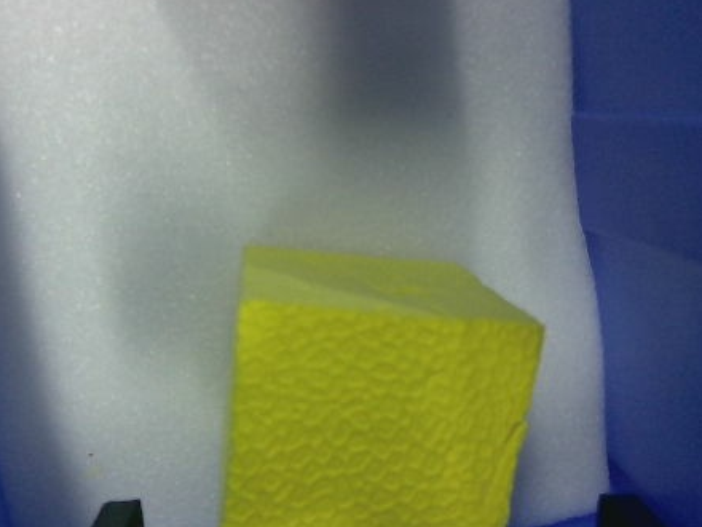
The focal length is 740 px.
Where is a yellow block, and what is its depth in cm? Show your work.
Location: (374, 441)
Opposite edges: (230, 417), (522, 442)
Apparent span = sqrt((522 - 230)^2 + (442 - 417)^2) = 293 px
True span: about 5.8 cm
Depth = focal length * true span / apparent span = 740 * 5.8 / 293 = 14.6 cm
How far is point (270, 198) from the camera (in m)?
0.196
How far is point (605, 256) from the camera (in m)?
0.196
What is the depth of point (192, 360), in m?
0.202
